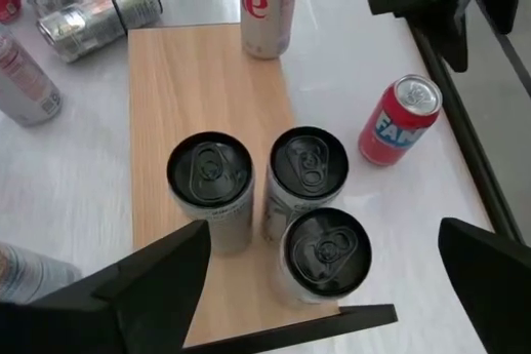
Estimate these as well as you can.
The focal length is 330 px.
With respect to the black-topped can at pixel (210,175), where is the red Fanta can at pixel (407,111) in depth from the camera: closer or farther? farther
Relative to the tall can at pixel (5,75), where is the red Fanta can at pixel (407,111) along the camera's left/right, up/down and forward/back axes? right by 16.7 in / down by 1.4 in / forward by 0.3 in
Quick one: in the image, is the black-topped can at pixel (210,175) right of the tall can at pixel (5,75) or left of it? right
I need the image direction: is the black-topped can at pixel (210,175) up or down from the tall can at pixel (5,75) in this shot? down
